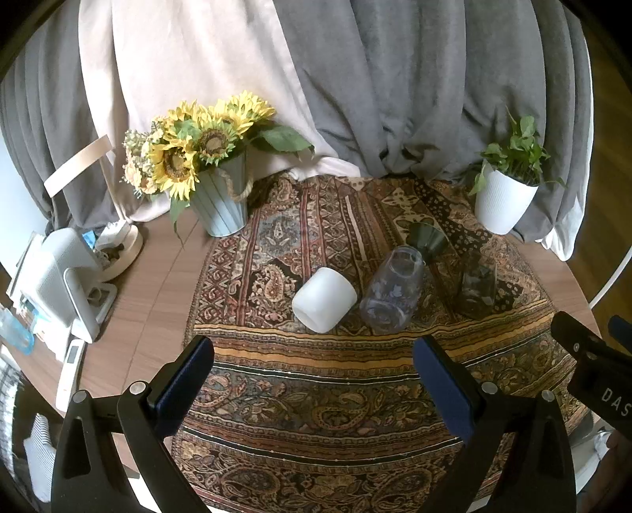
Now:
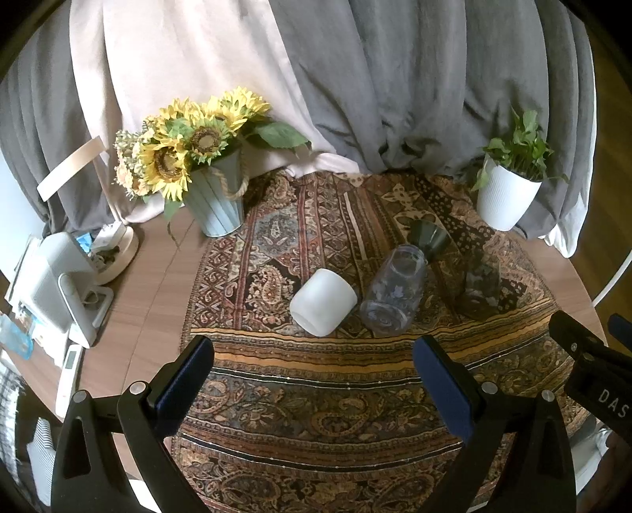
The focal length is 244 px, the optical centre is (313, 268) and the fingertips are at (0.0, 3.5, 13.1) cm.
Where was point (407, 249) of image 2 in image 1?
[406, 250]
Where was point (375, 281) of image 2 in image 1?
[374, 280]
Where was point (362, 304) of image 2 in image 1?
[362, 302]
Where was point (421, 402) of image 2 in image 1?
[419, 398]
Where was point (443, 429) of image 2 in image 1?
[440, 424]
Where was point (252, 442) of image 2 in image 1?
[254, 436]
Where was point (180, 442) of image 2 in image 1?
[182, 435]
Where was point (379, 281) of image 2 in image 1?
[378, 281]
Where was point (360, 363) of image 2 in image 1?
[359, 359]
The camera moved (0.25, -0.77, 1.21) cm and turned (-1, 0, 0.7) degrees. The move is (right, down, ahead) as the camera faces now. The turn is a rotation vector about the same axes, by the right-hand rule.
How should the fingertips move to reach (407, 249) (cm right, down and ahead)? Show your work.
Same point in image 1: (406, 250)
Lens distortion: small
With the camera's turn undone = (406, 250) rotated by (1, 0, -0.7) degrees = (406, 245)
Parallax in y = 245 - 249 = -4 px, too small to triangulate
Depth ≈ 32.5 cm
Right of the camera ≈ 13.3 cm
Down from the camera ≈ -2.6 cm
From the fingertips = (right, down, depth) - fingertips = (13.3, -2.6, 32.5) - (0.0, 3.5, 13.1) = (13.3, -6.1, 19.4) cm
Between the fingers? no
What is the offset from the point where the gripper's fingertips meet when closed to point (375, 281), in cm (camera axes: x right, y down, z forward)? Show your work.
Same point in image 1: (374, 280)
Lens distortion: small
With the camera's turn undone = (374, 280) rotated by (1, 0, -0.7) degrees = (374, 275)
Parallax in y = 275 - 281 = -6 px, too small to triangulate
Depth ≈ 29.4 cm
Right of the camera ≈ 7.6 cm
Down from the camera ≈ 1.7 cm
From the fingertips = (right, down, depth) - fingertips = (7.6, 1.7, 29.4) - (0.0, 3.5, 13.1) = (7.6, -1.8, 16.3) cm
Between the fingers? no
